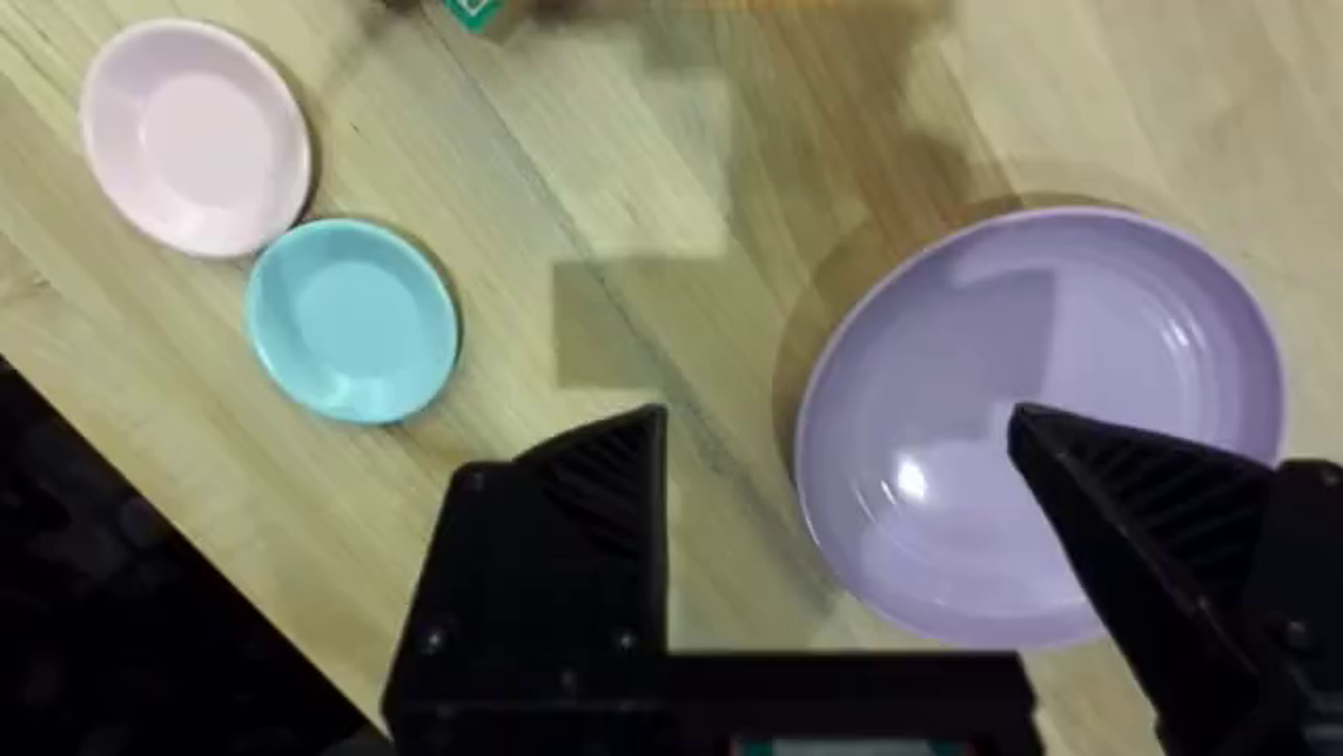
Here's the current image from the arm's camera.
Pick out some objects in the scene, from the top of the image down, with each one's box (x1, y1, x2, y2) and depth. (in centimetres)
pink small plate: [80, 19, 311, 258], 28.5 cm
purple bowl: [795, 208, 1284, 649], 31.7 cm
turquoise small plate: [246, 220, 460, 424], 29.9 cm

